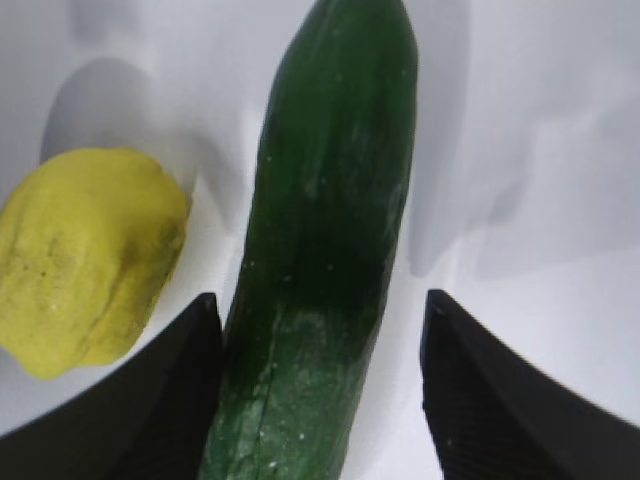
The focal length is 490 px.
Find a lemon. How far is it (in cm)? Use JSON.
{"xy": [94, 224], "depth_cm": 11.3}
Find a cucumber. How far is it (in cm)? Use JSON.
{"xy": [336, 140], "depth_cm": 9.3}
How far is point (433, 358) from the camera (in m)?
0.106
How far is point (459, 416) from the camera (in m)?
0.092
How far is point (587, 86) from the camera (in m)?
0.122
